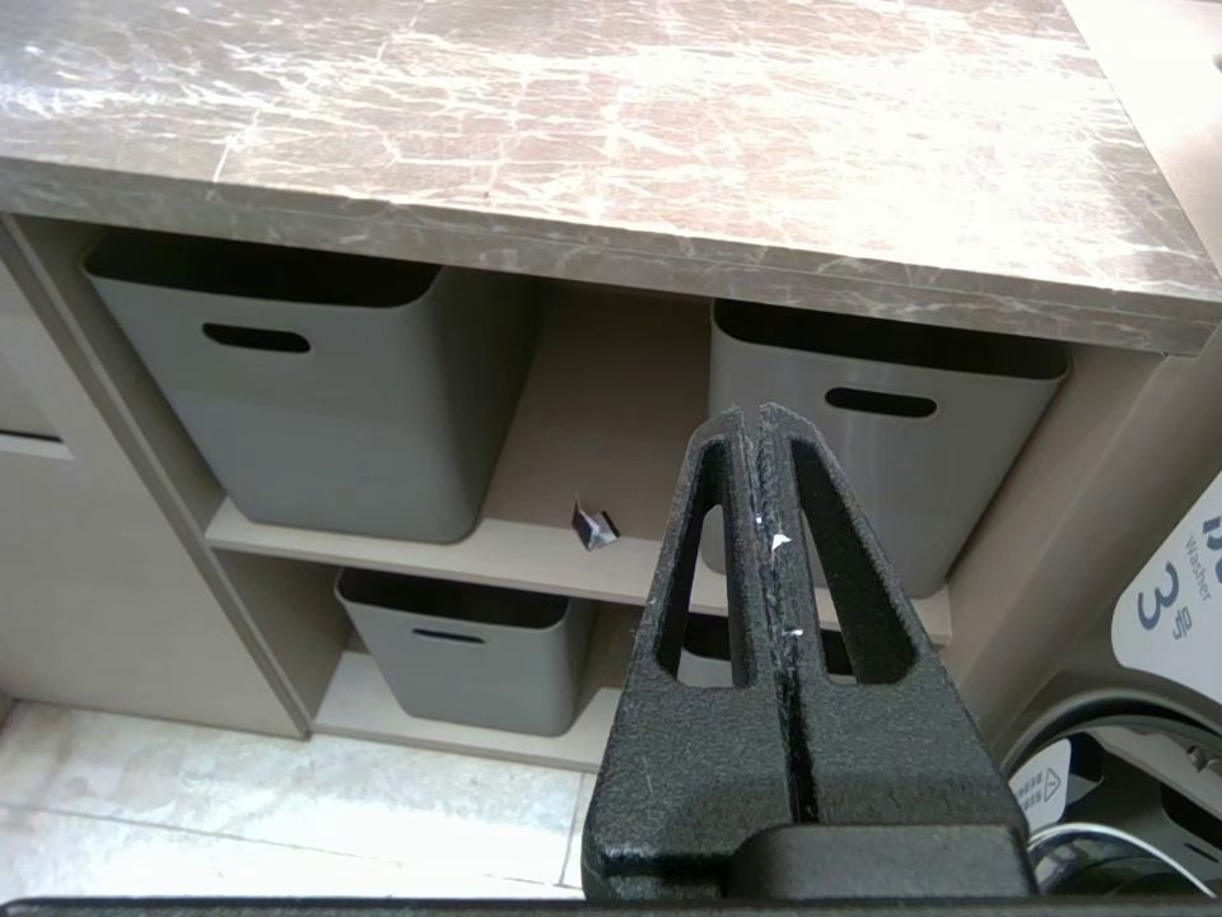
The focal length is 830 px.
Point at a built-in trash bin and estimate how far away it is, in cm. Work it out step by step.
Location: (475, 647)
Edges: (363, 640), (581, 670)
Span in pixels = sqrt((581 - 363)**2 + (670 - 640)**2) = 220 px
True span ~ 25.0 cm
Depth = focal length * true span / span in pixels = 830 * 25.0 / 220 = 94.3 cm
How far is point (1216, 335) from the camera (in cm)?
43.6
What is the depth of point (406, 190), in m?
0.439
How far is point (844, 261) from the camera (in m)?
0.428
